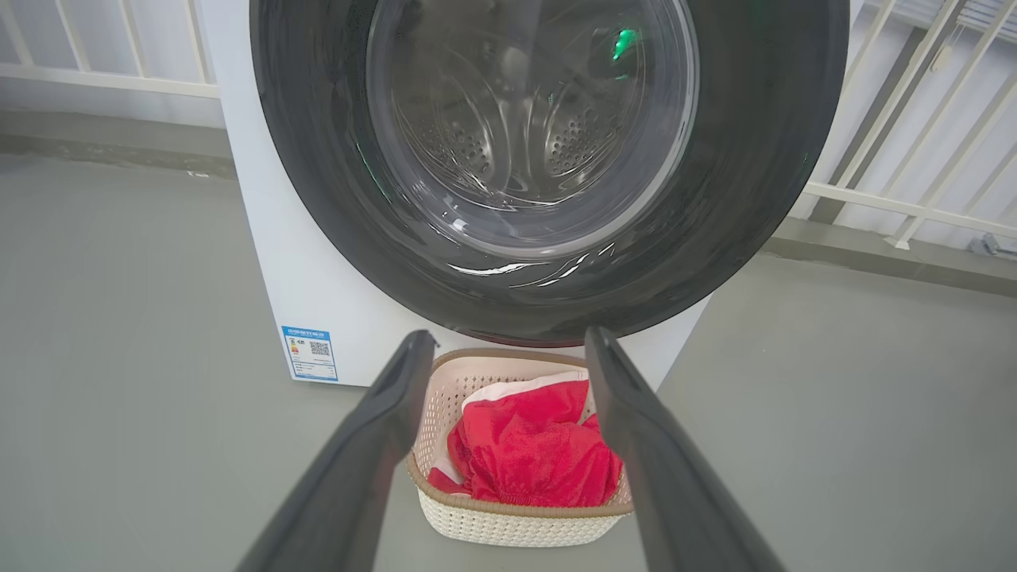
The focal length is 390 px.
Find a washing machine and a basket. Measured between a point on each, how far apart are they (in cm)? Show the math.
Washing machine: pixel (637, 144), depth ≈ 44.0 cm
Basket: pixel (474, 521), depth ≈ 44.9 cm
Offset in the image plane ≈ 47.8 cm
Depth offset = 44.9 − 44.0 = 0.9 cm
Total distance = √(offset in the image plane² + depth offset²) = √(47.8² + 0.9²) = 47.8 cm
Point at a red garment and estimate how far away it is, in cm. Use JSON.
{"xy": [535, 459], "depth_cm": 45.6}
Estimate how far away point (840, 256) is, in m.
1.410
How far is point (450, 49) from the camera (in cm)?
38.2
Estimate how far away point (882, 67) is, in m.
1.209
